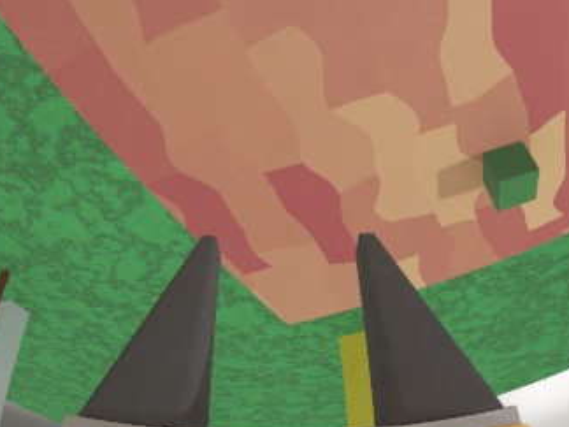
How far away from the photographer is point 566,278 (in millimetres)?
2027

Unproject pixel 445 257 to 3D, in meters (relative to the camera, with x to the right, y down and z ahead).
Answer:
(0.123, 0.037, 0.327)

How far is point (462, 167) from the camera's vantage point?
10.02 inches

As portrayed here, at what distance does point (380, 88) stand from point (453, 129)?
0.054 metres

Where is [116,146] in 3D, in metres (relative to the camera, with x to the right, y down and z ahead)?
(-0.094, -0.035, 0.234)

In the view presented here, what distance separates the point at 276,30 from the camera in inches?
7.29

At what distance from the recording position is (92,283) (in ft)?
6.074

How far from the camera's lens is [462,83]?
8.20 inches

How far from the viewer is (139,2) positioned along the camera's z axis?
0.171 meters

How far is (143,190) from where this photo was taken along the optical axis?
1.399 m

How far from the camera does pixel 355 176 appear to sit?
0.256 metres
